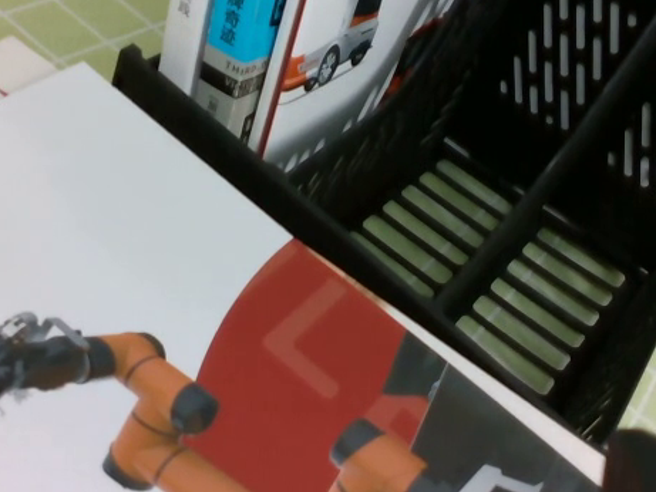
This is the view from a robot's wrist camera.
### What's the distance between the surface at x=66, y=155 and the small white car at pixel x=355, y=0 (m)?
0.153 meters.

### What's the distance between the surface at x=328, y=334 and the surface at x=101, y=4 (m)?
0.310 meters.

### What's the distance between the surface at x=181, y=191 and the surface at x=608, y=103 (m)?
0.238 meters.

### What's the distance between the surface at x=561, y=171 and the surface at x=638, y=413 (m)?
0.149 meters.

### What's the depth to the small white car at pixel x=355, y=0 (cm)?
38.7 centimeters.

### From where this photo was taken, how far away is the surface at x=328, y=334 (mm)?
304 millimeters.

